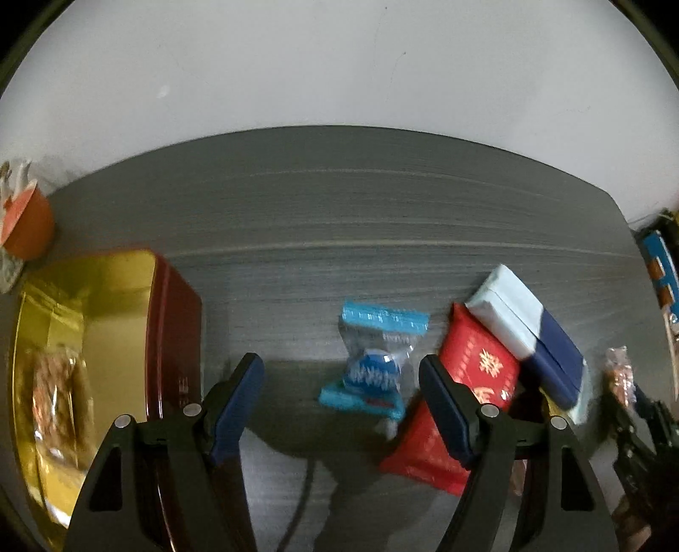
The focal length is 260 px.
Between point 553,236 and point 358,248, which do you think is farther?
point 553,236

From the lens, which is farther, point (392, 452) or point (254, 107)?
point (254, 107)

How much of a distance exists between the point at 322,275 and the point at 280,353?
5.3 cm

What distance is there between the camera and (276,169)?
197 mm

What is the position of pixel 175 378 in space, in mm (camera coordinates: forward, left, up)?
(97, 74, -41)

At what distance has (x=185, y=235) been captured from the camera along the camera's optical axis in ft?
0.541

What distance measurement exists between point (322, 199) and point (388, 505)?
204 millimetres

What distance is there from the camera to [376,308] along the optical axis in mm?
128

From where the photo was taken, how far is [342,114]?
0.731ft

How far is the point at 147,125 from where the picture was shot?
18.4 centimetres

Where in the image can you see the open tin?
(106, 339)

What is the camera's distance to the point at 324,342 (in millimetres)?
142

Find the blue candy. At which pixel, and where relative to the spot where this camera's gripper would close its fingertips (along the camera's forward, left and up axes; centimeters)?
(373, 365), offset (-1.5, -1.6, -0.1)

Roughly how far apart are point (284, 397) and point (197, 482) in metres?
0.086

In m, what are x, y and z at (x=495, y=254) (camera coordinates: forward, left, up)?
(0.178, -0.122, 0.025)

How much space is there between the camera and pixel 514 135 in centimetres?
23.1

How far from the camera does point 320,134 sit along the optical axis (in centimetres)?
22.3

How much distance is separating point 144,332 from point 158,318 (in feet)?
0.205

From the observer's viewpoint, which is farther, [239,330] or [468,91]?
[468,91]
